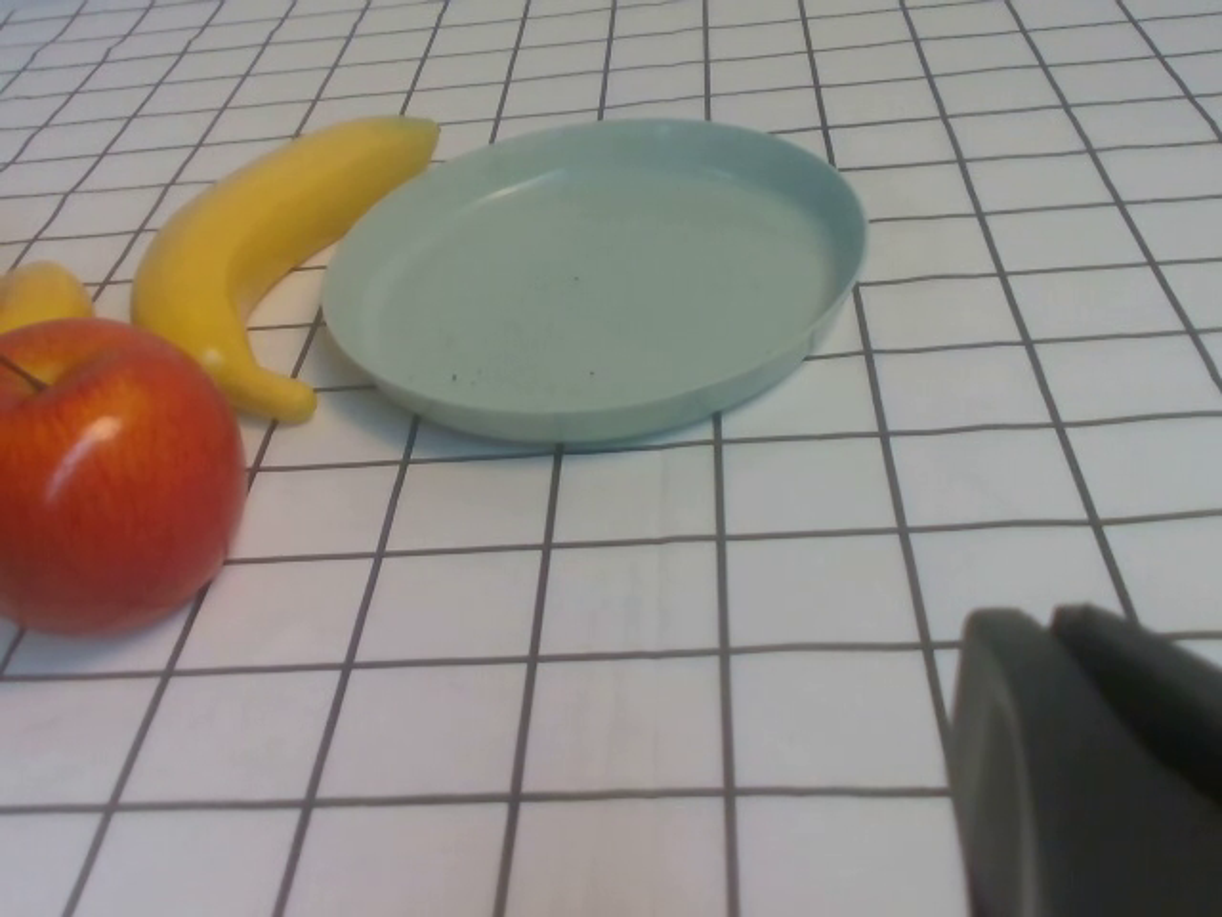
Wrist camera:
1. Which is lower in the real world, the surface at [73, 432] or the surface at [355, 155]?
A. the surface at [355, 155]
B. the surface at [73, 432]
A.
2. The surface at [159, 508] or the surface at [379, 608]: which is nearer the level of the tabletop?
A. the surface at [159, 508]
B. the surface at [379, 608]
B.
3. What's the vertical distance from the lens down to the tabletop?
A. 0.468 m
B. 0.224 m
B.
